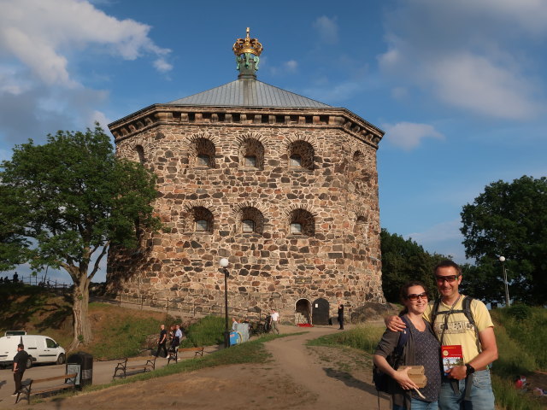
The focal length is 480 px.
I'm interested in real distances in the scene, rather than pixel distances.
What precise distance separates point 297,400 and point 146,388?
3.63 m

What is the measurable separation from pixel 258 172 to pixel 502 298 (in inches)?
767

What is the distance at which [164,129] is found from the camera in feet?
81.6

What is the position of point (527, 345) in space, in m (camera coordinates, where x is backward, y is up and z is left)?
(-18.89, -5.59, -10.11)

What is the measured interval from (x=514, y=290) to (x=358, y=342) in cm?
2069

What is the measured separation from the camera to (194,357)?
15.2 meters

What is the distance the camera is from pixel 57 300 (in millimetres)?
22859

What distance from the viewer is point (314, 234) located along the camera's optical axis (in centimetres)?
2409

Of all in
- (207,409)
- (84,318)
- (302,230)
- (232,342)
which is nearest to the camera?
(207,409)

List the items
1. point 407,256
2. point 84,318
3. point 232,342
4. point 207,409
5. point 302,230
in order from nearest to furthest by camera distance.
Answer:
point 207,409, point 232,342, point 84,318, point 302,230, point 407,256

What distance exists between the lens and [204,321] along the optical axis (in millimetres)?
20438

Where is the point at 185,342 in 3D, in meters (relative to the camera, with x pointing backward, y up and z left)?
(-19.22, -5.58, 3.58)

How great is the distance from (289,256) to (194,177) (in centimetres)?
638

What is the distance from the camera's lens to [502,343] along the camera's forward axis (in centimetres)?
1836

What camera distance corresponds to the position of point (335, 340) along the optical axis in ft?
50.1

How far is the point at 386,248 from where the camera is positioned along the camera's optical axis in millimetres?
37500

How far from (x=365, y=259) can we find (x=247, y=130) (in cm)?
927

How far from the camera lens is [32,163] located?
20062mm

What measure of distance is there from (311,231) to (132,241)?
29.0 ft

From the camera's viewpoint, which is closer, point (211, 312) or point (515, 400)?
point (515, 400)

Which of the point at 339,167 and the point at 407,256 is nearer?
the point at 339,167

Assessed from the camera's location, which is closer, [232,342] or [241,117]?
[232,342]

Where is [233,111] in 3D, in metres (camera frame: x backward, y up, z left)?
(-24.72, 4.87, 2.07)
